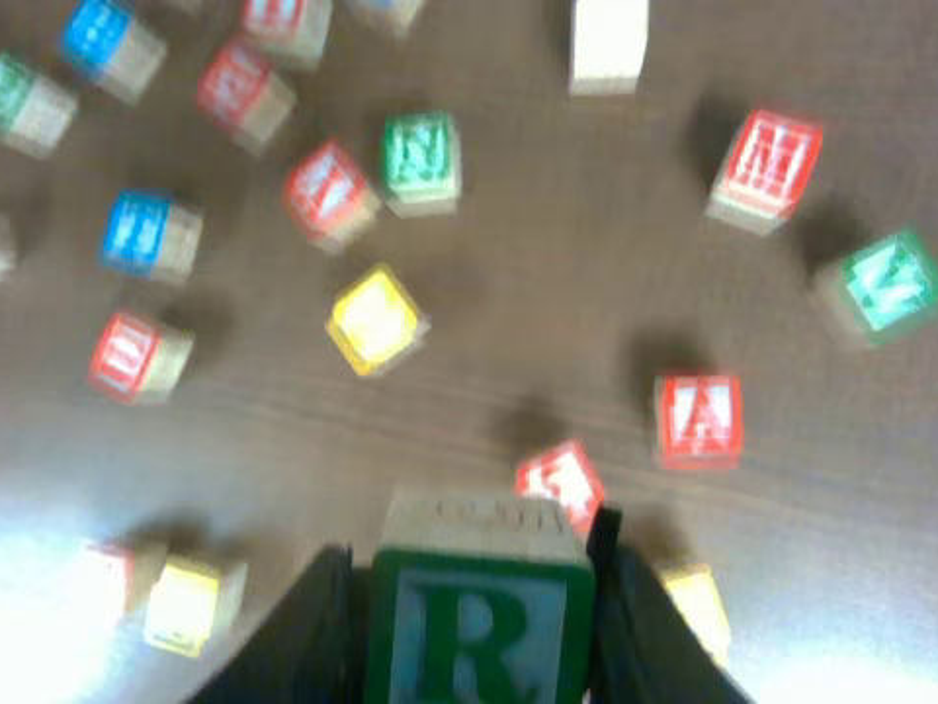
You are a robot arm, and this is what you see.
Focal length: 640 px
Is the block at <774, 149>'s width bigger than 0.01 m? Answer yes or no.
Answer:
Yes.
